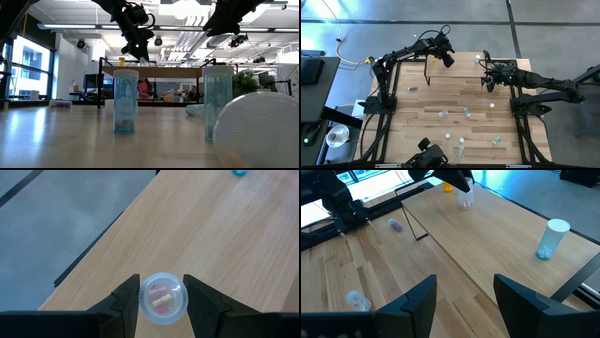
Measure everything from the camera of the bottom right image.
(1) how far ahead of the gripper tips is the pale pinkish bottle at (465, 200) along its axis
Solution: Roughly 10.2 in.
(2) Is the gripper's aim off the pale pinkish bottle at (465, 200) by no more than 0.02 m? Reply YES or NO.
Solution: NO.
